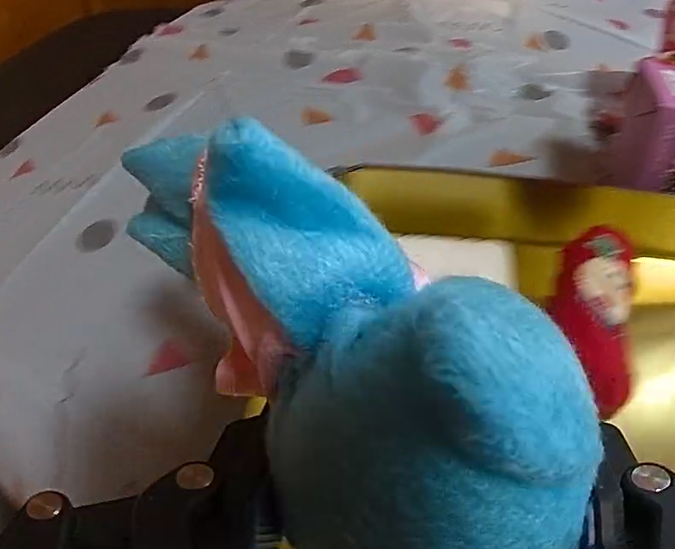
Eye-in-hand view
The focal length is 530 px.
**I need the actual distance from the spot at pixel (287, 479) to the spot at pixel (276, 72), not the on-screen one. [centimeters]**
about 46.3 cm

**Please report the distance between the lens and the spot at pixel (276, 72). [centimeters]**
about 48.1 cm

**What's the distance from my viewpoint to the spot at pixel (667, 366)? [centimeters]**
about 24.2 cm

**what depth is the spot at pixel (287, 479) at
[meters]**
about 0.081 m

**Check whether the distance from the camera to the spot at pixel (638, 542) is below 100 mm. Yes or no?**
yes

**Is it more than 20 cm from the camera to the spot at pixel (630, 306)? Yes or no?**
yes

